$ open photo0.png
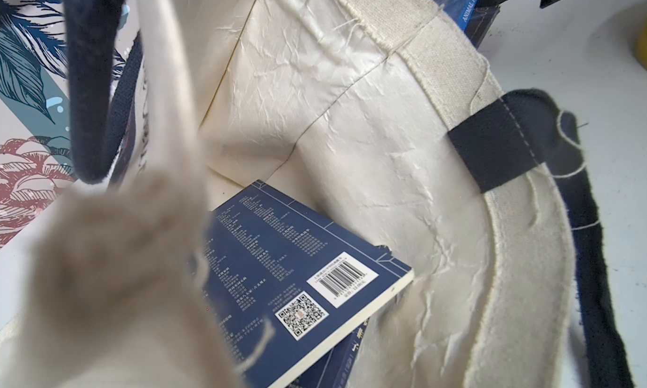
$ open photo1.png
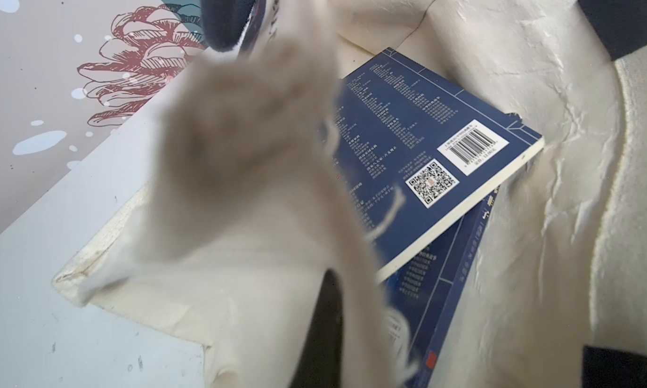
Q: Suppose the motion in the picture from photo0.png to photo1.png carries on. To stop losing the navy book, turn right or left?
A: right
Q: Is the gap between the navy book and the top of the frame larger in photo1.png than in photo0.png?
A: no
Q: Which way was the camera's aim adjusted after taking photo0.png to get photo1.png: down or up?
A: down
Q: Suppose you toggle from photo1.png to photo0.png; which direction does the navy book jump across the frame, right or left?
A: left
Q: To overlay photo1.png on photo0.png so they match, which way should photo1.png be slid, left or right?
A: left
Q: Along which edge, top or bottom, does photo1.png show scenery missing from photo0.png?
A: bottom
